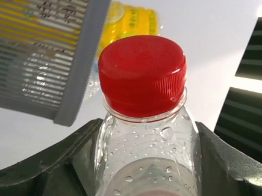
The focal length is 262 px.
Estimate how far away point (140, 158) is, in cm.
11.5
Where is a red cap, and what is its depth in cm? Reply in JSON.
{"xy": [142, 75], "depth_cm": 9.8}
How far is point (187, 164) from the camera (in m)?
0.118
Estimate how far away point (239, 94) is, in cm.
287.0
